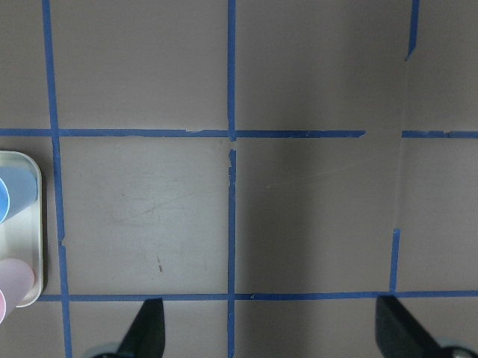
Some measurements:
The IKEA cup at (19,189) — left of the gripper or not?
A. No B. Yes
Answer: B.
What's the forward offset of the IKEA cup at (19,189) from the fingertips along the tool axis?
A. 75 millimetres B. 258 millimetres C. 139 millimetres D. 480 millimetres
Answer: B.
